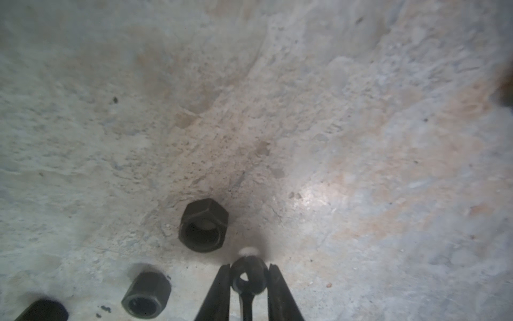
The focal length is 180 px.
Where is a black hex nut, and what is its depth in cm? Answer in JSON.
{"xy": [203, 224], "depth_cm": 8.3}
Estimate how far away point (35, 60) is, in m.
0.07
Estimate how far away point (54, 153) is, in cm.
7.7
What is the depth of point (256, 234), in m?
0.10
